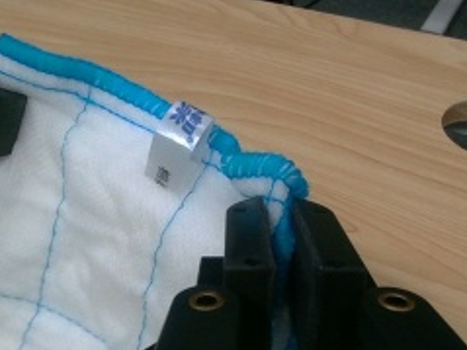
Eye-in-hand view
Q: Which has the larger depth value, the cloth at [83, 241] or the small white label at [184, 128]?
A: The cloth.
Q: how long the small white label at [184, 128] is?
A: Around 2.1 cm.
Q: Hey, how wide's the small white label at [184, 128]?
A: Around 1.2 cm.
